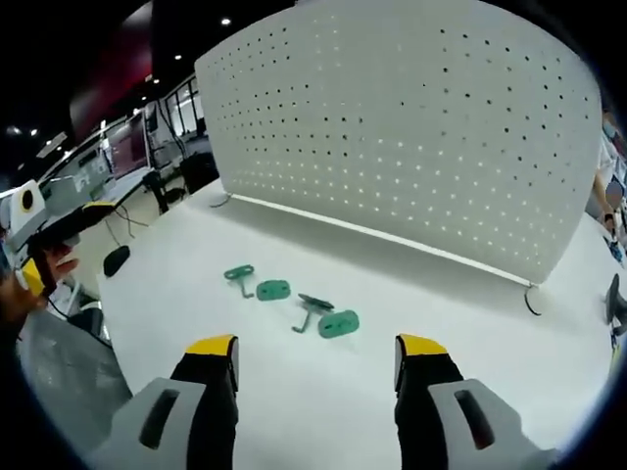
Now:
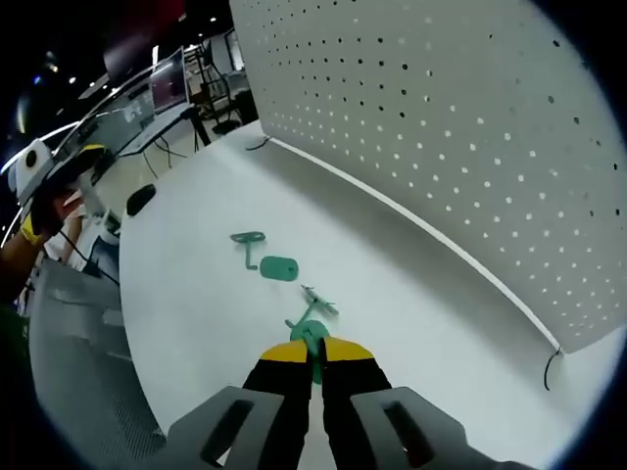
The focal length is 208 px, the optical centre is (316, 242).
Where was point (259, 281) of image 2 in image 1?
[257, 304]
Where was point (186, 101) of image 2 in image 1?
[147, 165]
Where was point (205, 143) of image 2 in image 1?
[163, 208]
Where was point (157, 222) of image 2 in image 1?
[139, 277]
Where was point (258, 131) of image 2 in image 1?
[219, 190]
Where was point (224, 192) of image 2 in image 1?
[203, 243]
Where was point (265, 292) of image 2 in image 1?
[266, 311]
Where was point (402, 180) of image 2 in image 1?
[353, 204]
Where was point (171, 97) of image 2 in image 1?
[132, 160]
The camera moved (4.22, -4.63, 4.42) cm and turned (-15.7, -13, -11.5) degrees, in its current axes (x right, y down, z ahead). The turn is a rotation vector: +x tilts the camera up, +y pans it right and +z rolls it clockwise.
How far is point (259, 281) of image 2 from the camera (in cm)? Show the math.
Match in image 1: (257, 304)
Lens distortion: small
With the camera's turn undone = (257, 304) rotated by (15.7, 13, 11.5) degrees = (302, 237)
Parallax in y = 237 − 281 = -44 px
Pixels from centre = 237 − 242 = -5 px
Depth = (focal length × move down − pixels from centre × move ahead) / parallax = (208 × (-4.63) − (-5) × 4.42) / (-44) = (-963.04 − (-22.1)) / (-44) = -940.94 / (-44) = 21.4 cm
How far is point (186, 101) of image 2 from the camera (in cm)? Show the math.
Match in image 1: (147, 165)
Lens distortion: too large to triangulate
Estimated depth ≈ 47.5 cm
